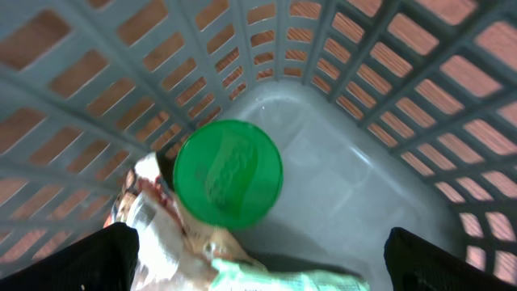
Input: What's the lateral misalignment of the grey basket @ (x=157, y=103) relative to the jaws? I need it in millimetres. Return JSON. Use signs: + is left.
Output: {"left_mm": 65}
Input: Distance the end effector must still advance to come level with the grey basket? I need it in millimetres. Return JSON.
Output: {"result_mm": 91}
